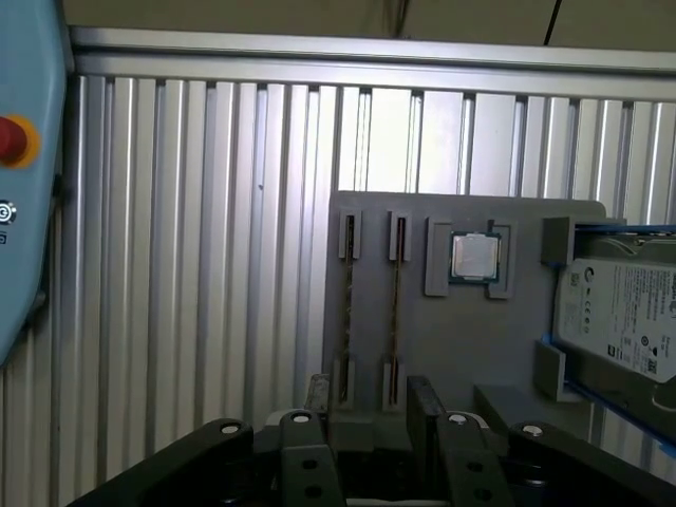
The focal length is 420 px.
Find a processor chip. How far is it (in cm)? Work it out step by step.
Pixel: (475, 258)
Edge pixels: (474, 232), (474, 282)
Span in pixels = 282 − 232 = 50 px
Actual span ≈ 3.6 cm
Depth = focal length × actual span ÷ span in pixels = 420 × 3.6 ÷ 50 = 30.2 cm
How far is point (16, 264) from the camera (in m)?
0.292
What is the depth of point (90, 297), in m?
0.331
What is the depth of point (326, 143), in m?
0.319
